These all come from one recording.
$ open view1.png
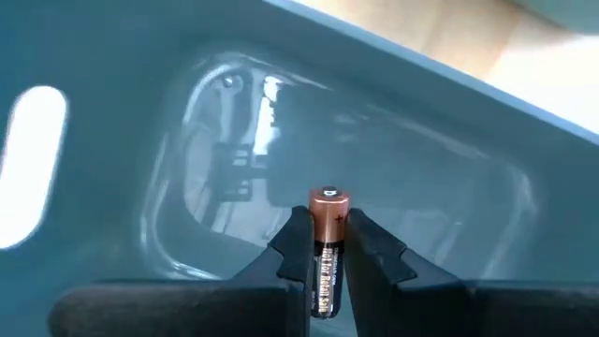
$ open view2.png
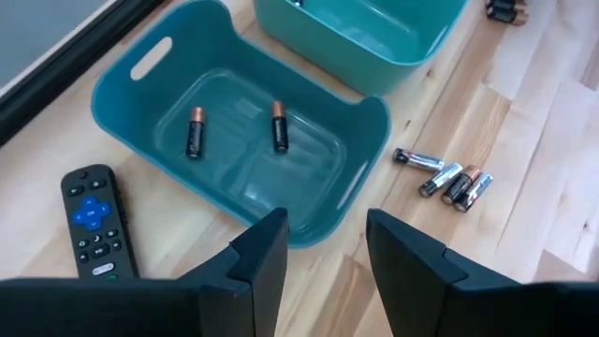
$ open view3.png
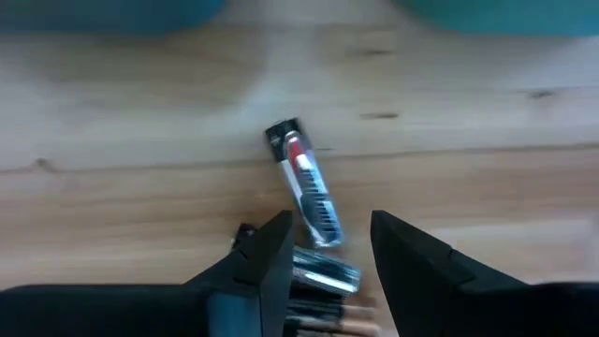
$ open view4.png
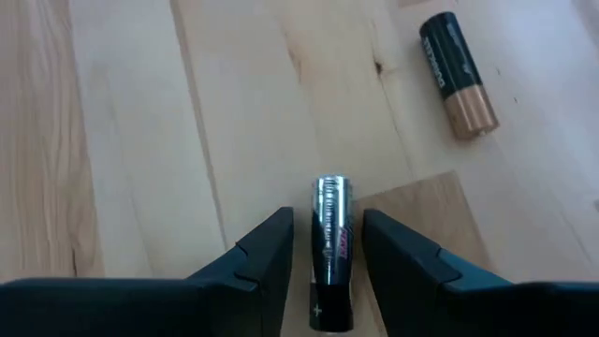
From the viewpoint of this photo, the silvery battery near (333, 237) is 77mm away.
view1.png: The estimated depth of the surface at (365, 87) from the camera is 118mm.
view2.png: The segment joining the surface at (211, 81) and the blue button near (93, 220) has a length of 167mm.
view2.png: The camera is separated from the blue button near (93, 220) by 243mm.
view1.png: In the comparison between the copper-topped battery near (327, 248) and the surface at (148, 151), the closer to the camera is the copper-topped battery near (327, 248).
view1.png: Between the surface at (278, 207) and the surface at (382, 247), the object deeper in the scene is the surface at (278, 207).
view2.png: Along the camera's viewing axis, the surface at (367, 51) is 256mm out.
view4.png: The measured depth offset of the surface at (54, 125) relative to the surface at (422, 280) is 33mm.
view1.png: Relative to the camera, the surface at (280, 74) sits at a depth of 126mm.
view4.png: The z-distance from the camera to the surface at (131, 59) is 100mm.
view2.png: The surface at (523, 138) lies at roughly 342mm from the camera.
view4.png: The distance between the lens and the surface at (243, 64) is 99mm.
